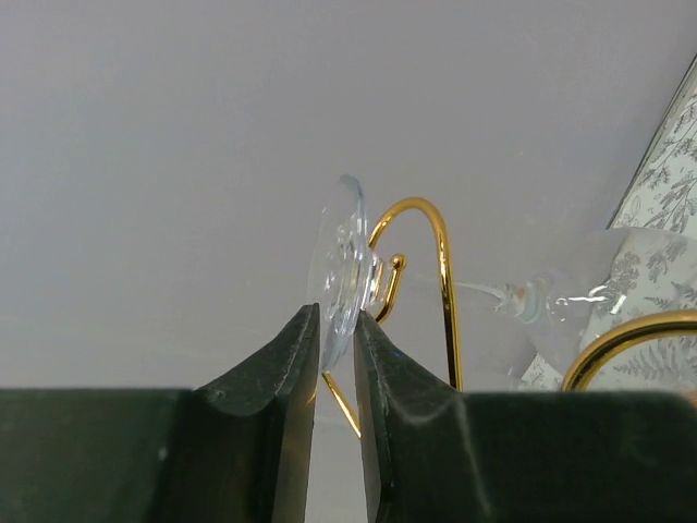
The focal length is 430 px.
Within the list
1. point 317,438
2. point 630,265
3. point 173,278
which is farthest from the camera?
point 317,438

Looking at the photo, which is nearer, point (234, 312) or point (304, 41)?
point (304, 41)

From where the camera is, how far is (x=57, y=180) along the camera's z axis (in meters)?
0.328

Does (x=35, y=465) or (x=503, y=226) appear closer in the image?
(x=35, y=465)

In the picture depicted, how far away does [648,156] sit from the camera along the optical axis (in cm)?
43.2

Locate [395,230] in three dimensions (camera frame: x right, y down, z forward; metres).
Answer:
(0.053, -0.033, 0.410)

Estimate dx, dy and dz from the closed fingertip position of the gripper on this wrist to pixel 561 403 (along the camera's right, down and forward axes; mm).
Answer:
(19, -7, -116)

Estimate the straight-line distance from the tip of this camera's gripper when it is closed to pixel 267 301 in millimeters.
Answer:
263

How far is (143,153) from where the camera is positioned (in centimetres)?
33.3

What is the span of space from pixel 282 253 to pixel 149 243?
11.3cm

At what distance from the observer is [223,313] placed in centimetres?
39.7

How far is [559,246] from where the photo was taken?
0.464m

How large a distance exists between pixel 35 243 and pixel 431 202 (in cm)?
34.3

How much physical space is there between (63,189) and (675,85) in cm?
57.7

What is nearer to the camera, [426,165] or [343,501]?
[426,165]

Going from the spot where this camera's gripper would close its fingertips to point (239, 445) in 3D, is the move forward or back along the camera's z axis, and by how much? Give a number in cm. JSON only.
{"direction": "back", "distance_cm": 10.2}

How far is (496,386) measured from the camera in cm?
51.5

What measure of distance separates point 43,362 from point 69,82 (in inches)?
9.41

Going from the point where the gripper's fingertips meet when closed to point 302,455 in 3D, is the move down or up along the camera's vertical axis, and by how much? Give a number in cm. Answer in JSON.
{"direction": "down", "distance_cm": 2.3}

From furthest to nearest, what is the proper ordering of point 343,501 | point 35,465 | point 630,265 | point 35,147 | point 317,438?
point 343,501, point 317,438, point 630,265, point 35,147, point 35,465

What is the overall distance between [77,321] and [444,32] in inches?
15.71

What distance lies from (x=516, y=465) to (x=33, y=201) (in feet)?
1.300

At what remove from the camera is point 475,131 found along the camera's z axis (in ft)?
1.285

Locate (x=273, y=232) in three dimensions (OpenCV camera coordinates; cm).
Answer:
(-5.9, -2.9, 37.9)

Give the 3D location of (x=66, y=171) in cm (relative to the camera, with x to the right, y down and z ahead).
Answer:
(-21.1, -7.3, 32.7)

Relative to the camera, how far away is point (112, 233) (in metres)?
0.351

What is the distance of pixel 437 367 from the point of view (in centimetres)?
48.7
